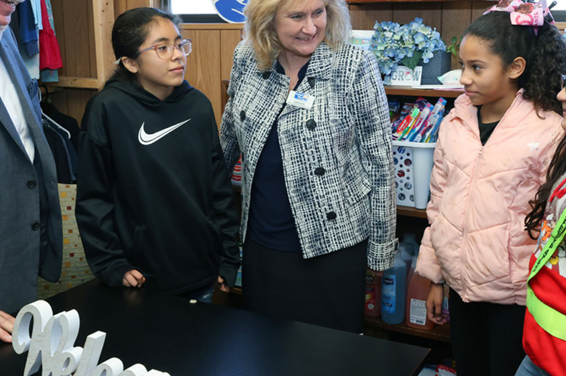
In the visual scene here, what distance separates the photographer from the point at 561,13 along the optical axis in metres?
2.46

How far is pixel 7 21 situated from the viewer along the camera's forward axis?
162 cm

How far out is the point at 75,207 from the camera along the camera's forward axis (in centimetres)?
188

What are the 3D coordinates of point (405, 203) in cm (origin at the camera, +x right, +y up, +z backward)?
(44, -6, -239)

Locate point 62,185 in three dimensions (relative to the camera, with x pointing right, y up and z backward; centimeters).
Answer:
(-77, 1, -232)

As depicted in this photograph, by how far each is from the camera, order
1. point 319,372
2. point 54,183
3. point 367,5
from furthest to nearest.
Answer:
point 367,5
point 54,183
point 319,372

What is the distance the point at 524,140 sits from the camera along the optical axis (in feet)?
5.59

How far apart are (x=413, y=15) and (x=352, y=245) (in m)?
1.07

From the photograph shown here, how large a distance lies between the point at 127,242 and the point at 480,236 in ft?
3.18

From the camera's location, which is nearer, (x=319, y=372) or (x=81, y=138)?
(x=319, y=372)

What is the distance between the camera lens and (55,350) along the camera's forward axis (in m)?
1.24

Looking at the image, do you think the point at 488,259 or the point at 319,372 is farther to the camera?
the point at 488,259

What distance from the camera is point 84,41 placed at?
3567 millimetres

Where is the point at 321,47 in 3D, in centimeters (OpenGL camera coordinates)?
(11, 42, -199)

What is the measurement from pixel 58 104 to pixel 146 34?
2052 mm

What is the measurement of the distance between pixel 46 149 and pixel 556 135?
129 cm

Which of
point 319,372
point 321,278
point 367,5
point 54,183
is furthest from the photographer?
point 367,5

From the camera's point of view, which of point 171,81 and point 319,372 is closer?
point 319,372

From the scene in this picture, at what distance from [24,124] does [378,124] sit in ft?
3.23

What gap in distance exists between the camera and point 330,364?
1.32 m

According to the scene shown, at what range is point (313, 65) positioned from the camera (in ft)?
6.46

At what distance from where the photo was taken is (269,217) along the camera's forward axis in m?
2.02

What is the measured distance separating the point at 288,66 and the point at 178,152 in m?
0.43
